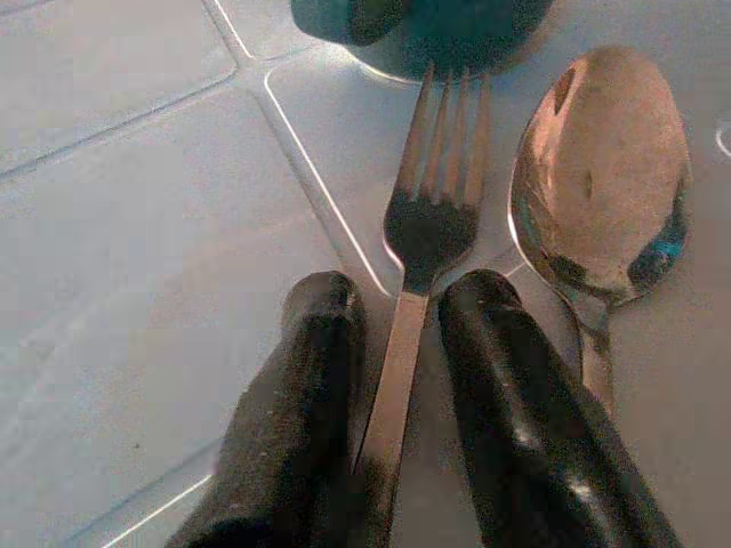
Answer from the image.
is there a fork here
yep
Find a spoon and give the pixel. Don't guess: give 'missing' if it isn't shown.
<600, 171>
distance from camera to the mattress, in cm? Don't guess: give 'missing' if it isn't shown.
missing
